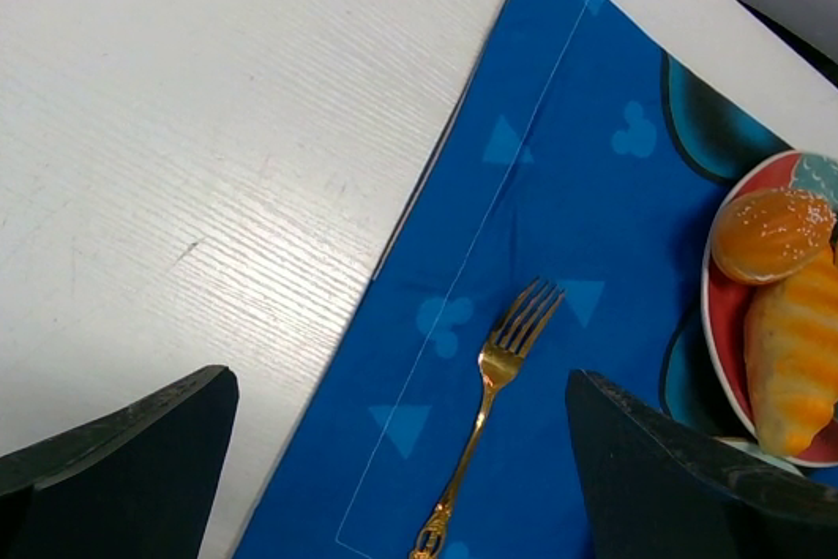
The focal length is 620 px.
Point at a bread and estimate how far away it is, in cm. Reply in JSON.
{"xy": [805, 352], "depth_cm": 36.5}
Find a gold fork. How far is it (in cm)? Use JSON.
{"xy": [518, 329], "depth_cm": 36.0}
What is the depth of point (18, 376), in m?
0.278
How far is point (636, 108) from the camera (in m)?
0.396
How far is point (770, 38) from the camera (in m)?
0.450
